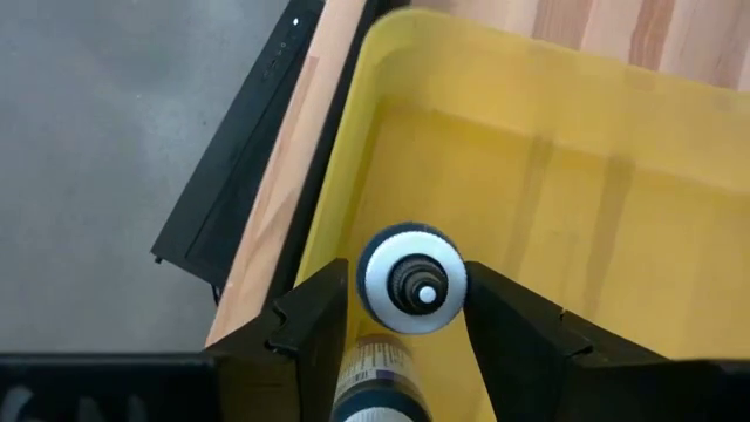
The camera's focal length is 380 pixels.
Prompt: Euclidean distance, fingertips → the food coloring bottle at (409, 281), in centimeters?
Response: 1.7cm, roughly.

